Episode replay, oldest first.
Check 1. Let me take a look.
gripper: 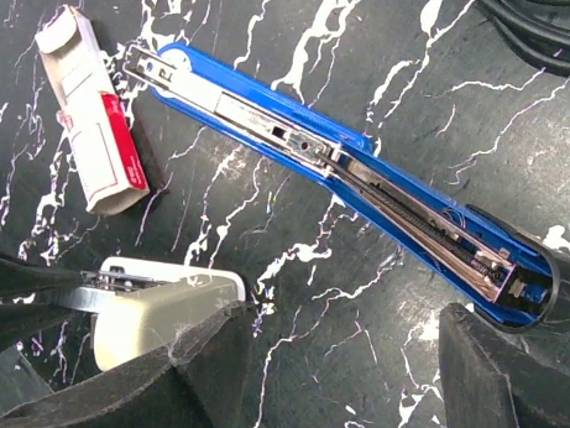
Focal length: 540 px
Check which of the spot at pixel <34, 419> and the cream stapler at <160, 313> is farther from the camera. the cream stapler at <160, 313>
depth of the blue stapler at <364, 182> 22.6 cm
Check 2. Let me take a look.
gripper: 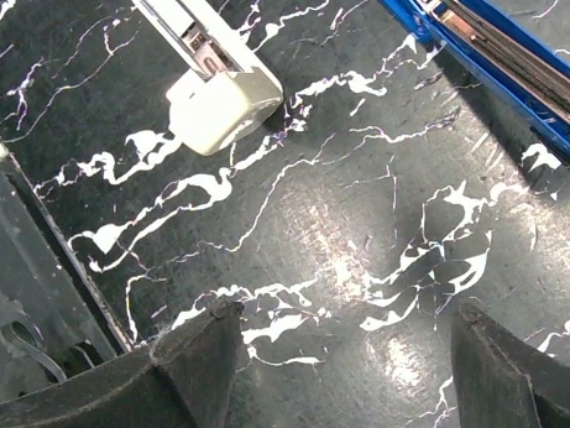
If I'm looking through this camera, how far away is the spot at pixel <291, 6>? 29.9 cm
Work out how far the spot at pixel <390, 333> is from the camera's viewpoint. 28.8 cm
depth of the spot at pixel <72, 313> 35.3 cm
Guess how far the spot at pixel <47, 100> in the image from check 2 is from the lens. 34.8 cm
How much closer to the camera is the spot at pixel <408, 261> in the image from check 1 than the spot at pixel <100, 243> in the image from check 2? 8.0 cm
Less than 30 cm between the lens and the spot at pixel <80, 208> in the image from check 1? nope
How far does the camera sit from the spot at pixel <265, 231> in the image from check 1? 30.6 cm
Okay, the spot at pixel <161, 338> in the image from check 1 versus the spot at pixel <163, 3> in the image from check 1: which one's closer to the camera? the spot at pixel <161, 338> in the image from check 1
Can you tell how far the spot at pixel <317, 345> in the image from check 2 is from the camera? 30.2 cm
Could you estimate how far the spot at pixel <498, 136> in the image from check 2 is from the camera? 26.6 cm
